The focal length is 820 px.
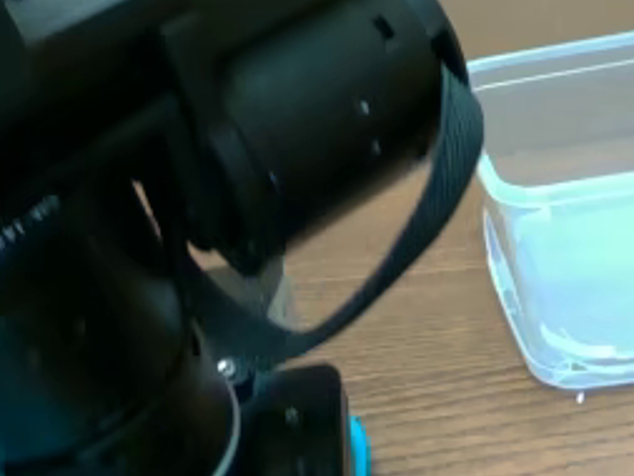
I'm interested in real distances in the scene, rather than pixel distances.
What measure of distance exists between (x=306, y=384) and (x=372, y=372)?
0.642 feet

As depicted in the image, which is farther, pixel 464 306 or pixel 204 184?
pixel 464 306

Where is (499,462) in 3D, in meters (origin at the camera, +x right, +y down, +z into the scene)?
(0.078, 0.095, 0.350)

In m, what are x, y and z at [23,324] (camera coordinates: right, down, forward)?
(-0.050, 0.015, 0.140)

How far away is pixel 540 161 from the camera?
1.678ft

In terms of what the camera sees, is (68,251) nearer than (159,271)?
Yes

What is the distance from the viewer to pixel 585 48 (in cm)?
47.1

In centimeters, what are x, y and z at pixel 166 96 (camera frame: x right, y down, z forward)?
(-2.8, -2.6, 14.9)

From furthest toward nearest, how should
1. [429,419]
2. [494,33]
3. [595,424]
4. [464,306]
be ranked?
[494,33], [464,306], [429,419], [595,424]

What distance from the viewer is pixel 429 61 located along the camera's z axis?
170 millimetres

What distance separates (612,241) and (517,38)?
0.852ft

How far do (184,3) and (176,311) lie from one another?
0.209 feet

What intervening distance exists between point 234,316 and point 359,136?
1.92 inches

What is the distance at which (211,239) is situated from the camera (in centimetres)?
16.5

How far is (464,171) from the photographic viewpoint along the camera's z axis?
179 mm

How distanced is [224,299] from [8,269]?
0.055 metres

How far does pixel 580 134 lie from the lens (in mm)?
499

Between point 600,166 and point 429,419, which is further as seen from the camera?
point 600,166

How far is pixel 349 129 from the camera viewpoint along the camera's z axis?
0.163 m

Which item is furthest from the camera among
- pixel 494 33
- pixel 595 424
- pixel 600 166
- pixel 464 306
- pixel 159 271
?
pixel 494 33

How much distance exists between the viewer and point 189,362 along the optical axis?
0.176 metres

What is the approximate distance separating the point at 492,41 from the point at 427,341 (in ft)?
0.845

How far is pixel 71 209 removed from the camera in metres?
0.137
